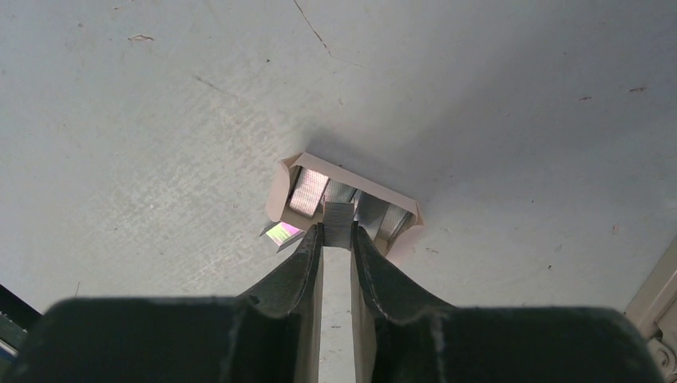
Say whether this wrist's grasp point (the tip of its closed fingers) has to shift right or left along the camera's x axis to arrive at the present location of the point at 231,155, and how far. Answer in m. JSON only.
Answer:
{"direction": "left", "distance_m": 0.049}

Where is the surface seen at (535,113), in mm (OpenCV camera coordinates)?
(70, -28, 123)

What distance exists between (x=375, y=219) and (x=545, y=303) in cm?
9.4

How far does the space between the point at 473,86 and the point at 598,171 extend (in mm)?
58

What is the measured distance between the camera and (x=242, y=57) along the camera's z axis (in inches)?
5.27

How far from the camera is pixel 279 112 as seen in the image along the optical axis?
0.467 feet

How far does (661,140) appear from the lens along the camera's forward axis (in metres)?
0.119

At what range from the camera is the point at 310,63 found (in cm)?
13.0

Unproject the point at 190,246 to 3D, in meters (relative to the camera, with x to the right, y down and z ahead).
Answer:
(-0.086, 0.031, 0.195)

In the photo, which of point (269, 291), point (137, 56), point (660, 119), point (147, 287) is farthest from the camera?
point (147, 287)

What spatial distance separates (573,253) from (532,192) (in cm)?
3.7

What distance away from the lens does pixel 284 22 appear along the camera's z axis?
124 millimetres

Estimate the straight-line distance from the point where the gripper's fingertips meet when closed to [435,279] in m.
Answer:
0.059

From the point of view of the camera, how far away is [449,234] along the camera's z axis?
0.512 ft

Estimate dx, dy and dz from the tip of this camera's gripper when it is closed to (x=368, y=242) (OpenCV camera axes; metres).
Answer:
(0.011, 0.000, -0.034)

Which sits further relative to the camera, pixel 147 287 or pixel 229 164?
pixel 147 287

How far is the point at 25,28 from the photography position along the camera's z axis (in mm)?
146

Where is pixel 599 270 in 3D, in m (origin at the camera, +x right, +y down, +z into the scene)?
(0.114, 0.035, 0.150)

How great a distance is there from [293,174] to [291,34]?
5.4cm

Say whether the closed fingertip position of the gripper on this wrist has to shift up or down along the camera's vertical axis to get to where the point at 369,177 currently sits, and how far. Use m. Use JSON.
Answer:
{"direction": "up", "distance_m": 0.023}

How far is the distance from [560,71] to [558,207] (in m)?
0.055

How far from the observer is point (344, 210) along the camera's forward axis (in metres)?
0.145

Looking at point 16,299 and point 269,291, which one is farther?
point 16,299

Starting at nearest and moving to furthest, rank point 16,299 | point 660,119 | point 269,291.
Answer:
point 269,291 < point 660,119 < point 16,299

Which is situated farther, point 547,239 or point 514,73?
point 547,239

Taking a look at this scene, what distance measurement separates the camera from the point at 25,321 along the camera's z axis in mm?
282
